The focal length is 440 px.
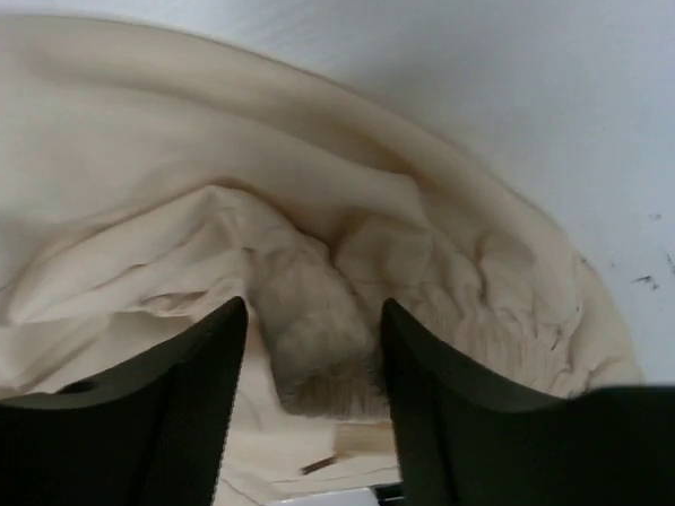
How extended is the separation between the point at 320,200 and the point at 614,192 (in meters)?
0.115

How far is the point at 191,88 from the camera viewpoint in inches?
5.33

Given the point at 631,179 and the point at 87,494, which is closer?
the point at 87,494

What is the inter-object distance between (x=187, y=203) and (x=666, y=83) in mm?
163

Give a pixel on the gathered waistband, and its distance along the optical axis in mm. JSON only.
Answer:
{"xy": [310, 331], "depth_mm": 141}

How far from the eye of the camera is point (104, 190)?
0.150 m

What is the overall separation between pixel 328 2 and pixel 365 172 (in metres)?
0.052

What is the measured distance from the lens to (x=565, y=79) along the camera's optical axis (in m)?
0.143

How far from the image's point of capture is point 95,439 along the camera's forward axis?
0.053 m

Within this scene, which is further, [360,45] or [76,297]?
[76,297]

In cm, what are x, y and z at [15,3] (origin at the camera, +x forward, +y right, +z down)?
(12.2, -9.0, -6.9)

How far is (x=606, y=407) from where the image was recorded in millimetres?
33

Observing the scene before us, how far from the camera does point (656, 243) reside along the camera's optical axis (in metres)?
0.191

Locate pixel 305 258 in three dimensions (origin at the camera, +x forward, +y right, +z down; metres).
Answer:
(0.153, -0.011, 0.002)

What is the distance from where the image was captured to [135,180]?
5.85 inches

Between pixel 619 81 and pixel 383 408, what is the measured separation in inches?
5.12

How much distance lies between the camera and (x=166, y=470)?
0.245ft
